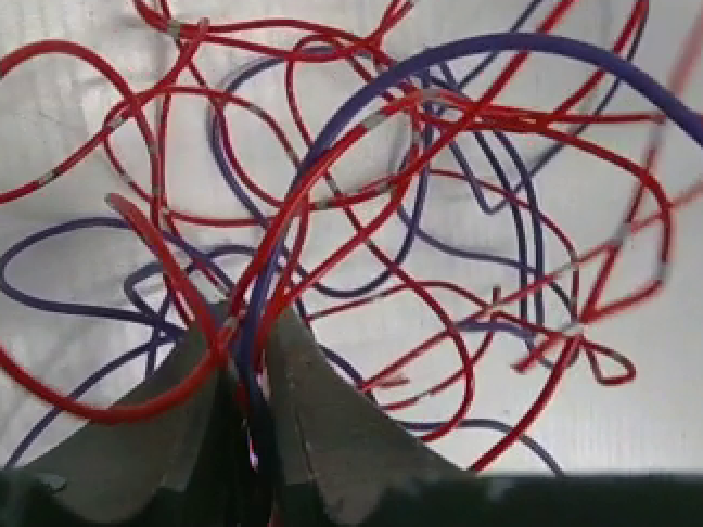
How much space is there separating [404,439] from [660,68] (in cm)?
19.5

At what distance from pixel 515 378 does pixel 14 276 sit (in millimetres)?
145

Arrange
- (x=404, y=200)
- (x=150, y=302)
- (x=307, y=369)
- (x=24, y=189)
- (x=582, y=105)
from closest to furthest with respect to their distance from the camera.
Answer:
1. (x=307, y=369)
2. (x=24, y=189)
3. (x=150, y=302)
4. (x=404, y=200)
5. (x=582, y=105)

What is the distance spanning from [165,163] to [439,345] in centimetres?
9.3

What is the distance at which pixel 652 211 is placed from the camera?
0.264 metres

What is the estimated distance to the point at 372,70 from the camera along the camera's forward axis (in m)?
0.205

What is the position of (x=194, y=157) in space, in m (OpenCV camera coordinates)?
(-0.036, -0.024, 0.188)

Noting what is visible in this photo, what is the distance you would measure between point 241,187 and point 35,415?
0.227 feet

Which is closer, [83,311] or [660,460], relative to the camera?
[83,311]

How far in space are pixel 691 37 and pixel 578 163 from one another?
5.2 cm

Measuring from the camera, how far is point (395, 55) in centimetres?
20.8

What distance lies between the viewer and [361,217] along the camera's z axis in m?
0.214

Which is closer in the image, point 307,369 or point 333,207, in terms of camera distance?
point 307,369

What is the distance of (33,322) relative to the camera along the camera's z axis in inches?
7.06

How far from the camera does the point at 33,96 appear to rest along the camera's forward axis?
0.551 feet

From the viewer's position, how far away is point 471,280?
236 mm

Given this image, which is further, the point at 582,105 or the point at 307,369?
the point at 582,105

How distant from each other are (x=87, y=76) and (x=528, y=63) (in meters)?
0.117

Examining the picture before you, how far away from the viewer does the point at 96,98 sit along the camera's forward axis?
174mm

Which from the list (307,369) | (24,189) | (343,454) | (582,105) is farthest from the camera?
(582,105)

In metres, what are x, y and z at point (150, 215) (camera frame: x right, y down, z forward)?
(-0.045, -0.011, 0.186)

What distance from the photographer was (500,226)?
237mm

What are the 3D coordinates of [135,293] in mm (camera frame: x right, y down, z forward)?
(-49, 7, 189)
